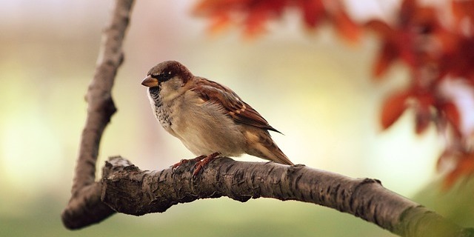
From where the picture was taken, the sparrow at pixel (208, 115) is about 72.7 centimeters away.
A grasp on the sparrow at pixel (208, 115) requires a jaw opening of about 7.0 centimeters.
